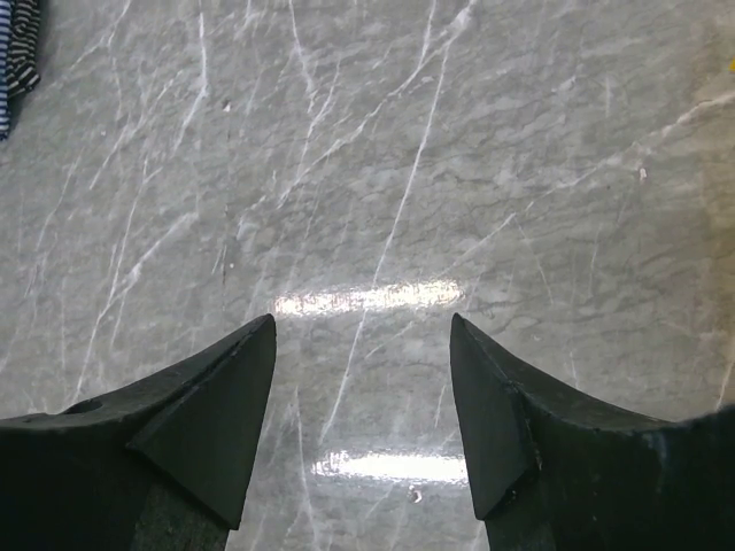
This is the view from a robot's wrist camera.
I'd like the distance from the camera to the spot at pixel column 142, row 64.
The depth is 19.7in.
I'd like the distance from the camera to the spot at pixel column 176, row 144.
The depth is 18.1in.
I'd like the distance from the camera to the spot at pixel column 502, row 293.
The depth is 12.3in.
I'd like the distance from the camera to the spot at pixel column 330, row 459.
The depth is 13.5in.
